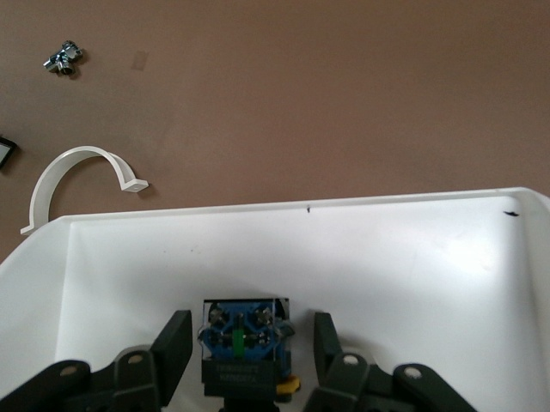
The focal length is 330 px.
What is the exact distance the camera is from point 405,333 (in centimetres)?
16.3

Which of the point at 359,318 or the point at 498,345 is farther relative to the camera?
the point at 359,318

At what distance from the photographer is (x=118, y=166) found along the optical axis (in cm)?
43.9

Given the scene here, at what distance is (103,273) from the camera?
0.198 meters

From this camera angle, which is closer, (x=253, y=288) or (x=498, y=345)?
(x=498, y=345)

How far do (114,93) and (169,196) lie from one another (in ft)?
0.634

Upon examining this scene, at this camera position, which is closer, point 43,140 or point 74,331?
point 74,331

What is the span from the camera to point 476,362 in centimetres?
14.5

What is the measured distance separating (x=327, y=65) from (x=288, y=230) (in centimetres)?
29.9

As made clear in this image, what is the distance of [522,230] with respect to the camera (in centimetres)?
14.8

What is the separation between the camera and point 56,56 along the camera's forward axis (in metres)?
0.512

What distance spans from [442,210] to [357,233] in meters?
0.043

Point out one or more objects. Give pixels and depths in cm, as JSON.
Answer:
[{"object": "button", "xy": [244, 339], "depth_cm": 13.8}]

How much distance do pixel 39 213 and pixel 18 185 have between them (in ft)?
0.270

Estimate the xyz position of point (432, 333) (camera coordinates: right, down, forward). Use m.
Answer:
(0.074, 0.060, 0.157)

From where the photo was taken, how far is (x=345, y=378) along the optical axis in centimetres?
10.4

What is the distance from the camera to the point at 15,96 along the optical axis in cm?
54.5

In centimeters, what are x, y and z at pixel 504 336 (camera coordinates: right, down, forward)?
(9.8, 5.6, 14.2)
